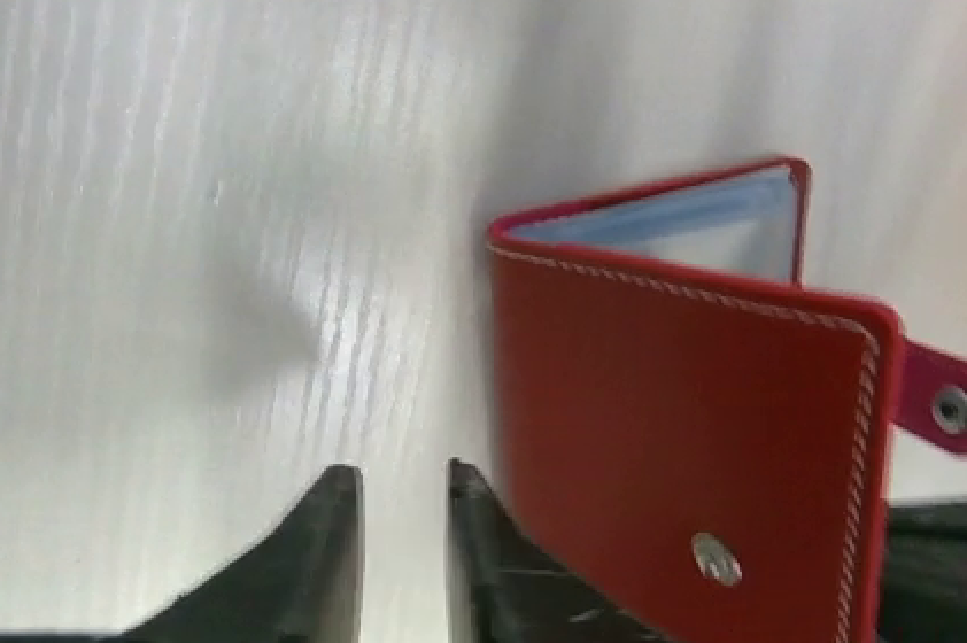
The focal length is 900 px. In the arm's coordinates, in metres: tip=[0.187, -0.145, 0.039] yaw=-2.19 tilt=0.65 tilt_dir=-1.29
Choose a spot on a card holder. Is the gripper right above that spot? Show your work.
Card holder: at (701, 409)
Going straight down, the gripper lands at: (335, 417)
Error right in the image ≈ 0.042 m
Error up in the image ≈ 0.014 m
Image right, in the arm's axes = (cos(yaw), sin(yaw)) = (cos(-2.19), sin(-2.19)) = (-0.580, -0.814)
Image up, in the arm's axes = (-sin(yaw), cos(yaw)) = (0.814, -0.580)
Move = error right × image right + error up × image up = 0.042 × (-0.580, -0.814) + 0.014 × (0.814, -0.580) = (-0.013, -0.042) m
Goal = tip + move = (0.187, -0.145) + (-0.013, -0.042) = (0.174, -0.187) m
Distance to move = √((-0.013)² + (-0.042)²) = 0.044 m
Lined up (within 0.02 m)? 0.044 ≥ 0.02, so no
